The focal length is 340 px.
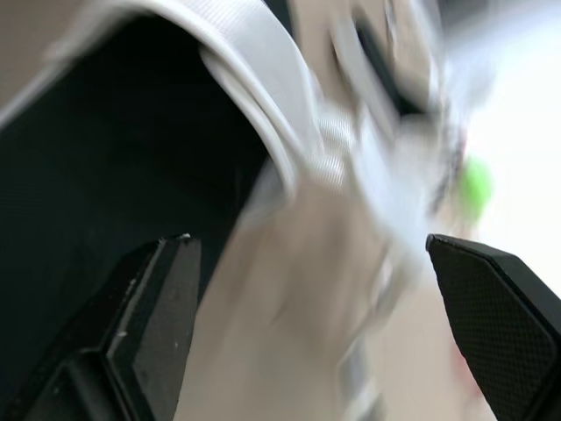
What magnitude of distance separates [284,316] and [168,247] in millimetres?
114

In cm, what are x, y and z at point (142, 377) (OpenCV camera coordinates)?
(-2.3, 2.8, 5.8)

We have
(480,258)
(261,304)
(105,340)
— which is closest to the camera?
(105,340)

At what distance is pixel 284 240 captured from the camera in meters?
0.188

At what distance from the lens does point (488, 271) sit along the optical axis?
73 millimetres

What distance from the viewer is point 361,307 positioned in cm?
24.9

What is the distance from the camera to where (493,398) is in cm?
7.1

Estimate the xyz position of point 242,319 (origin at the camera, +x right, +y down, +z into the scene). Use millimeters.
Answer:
(-17, 48, 153)

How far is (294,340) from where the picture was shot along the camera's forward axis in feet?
0.588

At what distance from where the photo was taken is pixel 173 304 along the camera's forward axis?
0.072 m

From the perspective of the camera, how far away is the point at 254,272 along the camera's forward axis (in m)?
0.165

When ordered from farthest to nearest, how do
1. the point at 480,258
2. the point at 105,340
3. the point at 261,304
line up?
1. the point at 261,304
2. the point at 480,258
3. the point at 105,340

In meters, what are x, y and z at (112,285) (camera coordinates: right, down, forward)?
(-0.031, 0.014, 0.064)

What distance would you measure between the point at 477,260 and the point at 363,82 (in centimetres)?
25.4

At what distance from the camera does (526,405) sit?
62 mm

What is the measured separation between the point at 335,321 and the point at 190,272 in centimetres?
15.0

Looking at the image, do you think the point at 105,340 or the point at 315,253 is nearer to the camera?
the point at 105,340

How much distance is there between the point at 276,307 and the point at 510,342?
4.72 inches

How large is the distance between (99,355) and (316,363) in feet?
0.516

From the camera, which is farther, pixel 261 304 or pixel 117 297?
pixel 261 304

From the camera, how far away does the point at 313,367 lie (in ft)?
0.611

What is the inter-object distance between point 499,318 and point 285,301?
12.1cm
